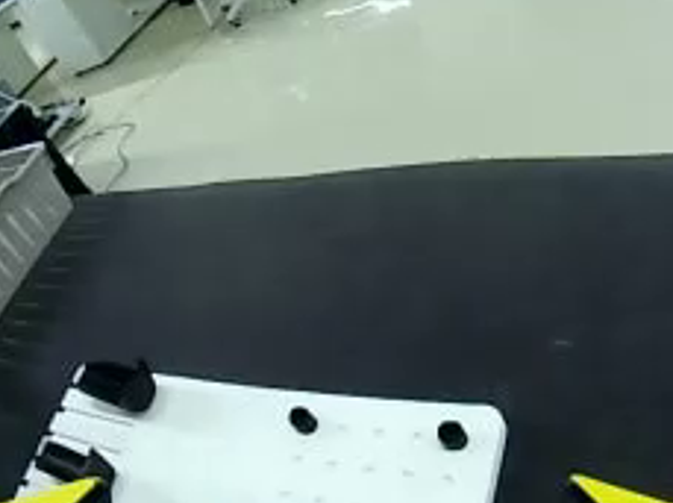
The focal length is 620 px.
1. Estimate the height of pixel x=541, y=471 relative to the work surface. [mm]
0mm
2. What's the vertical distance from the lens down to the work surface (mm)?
259mm
